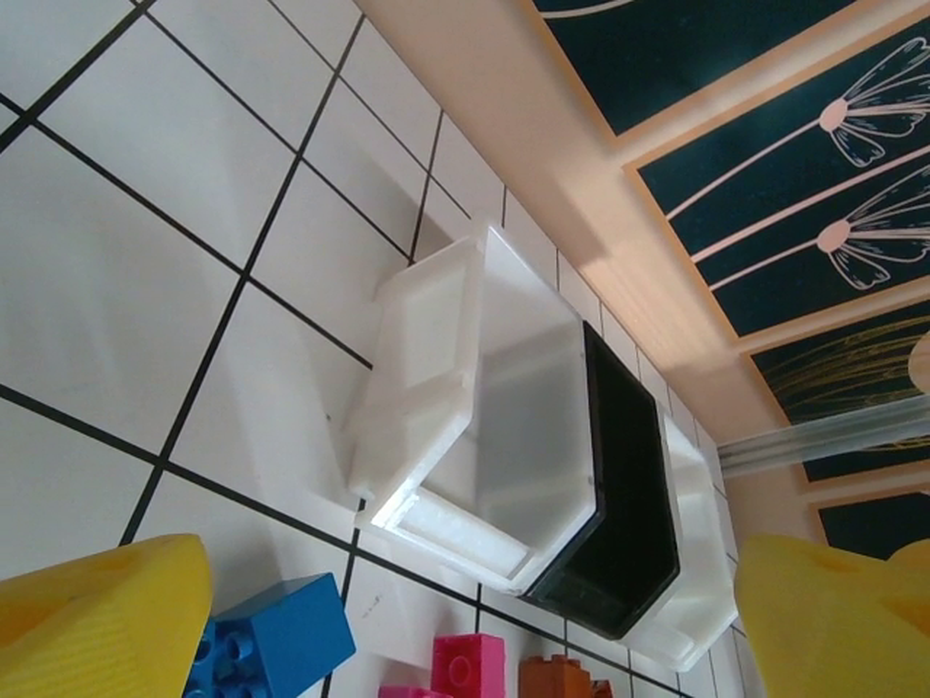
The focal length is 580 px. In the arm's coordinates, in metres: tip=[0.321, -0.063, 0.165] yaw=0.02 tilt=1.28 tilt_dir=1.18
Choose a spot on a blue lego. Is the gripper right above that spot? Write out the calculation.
Blue lego: at (272, 646)
Spot straight below the gripper: (56, 645)
Error right in the picture ≈ 0.054 m
Error up in the picture ≈ 0.003 m
Picture right, in the arm's axes = (cos(yaw), sin(yaw)) = (cos(0.02), sin(0.02)) = (1.000, 0.020)
Picture up, in the arm's axes = (-sin(yaw), cos(yaw)) = (-0.020, 1.000)
Move = error right · picture right + error up · picture up = 0.054 · (1.000, 0.020) + 0.003 · (-0.020, 1.000) = (0.054, 0.004) m
Goal = tip + move = (0.321, -0.063) + (0.054, 0.004) = (0.375, -0.059) m
Distance to move = √(0.054² + 0.004²) = 0.054 m
Lined up (within 0.02 m)? 0.054 ≥ 0.02, so no
